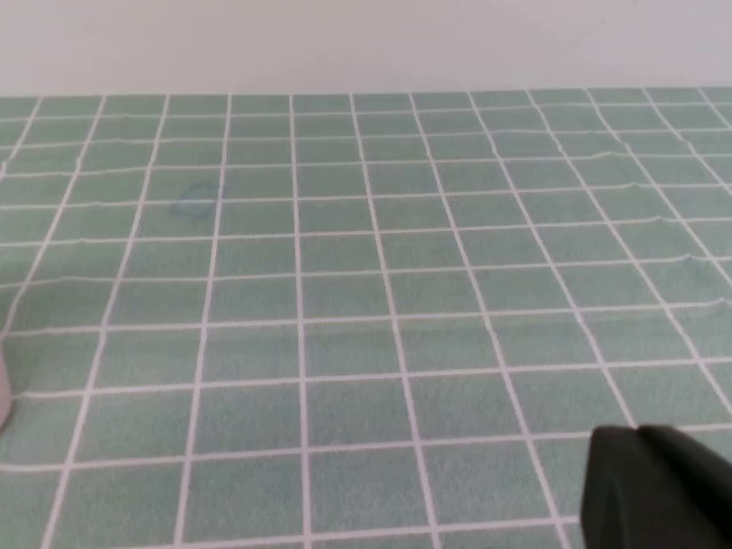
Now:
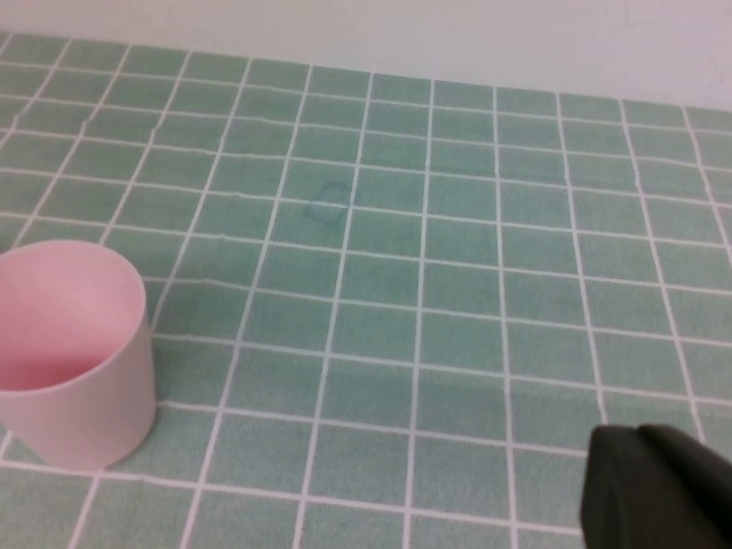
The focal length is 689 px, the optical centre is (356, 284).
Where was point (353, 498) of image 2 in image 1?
[244, 448]
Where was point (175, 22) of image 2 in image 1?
[22, 66]
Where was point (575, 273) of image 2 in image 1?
[449, 227]
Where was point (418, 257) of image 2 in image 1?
[292, 233]
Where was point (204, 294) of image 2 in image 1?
[64, 292]
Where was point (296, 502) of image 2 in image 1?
[180, 464]
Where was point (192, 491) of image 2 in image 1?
[59, 472]
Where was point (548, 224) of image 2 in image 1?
[417, 192]
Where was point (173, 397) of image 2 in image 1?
[32, 388]
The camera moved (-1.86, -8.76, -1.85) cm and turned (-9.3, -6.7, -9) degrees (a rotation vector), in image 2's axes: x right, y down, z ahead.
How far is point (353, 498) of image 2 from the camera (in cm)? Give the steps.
In image 1: (244, 448)
Lens distortion: small
With the camera's turn undone = (244, 448) rotated by (9.3, 6.7, 9) degrees = (312, 320)
Disparity in y = 320 - 498 = -178 px
Pixels from centre = 320 - 284 = 36 px
Depth = (focal length · move down - pixels from centre · move ahead) / disparity = (689 · (-8.76) - 36 · (-1.85)) / (-178) = (-6035.64 - (-66.6)) / (-178) = -5969.04 / (-178) = 33.5 cm
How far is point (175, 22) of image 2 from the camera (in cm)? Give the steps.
In image 1: (22, 66)
Lens distortion: small
With the camera's turn undone = (22, 66) rotated by (9.3, 6.7, 9) degrees = (144, -97)
Disparity in y = -97 - 22 = -119 px
Pixels from centre = -97 - 284 = -381 px
Depth = (focal length · move down - pixels from centre · move ahead) / disparity = (689 · (-8.76) - (-381) · (-1.85)) / (-119) = (-6035.64 - 704.85) / (-119) = -6740.49 / (-119) = 56.6 cm
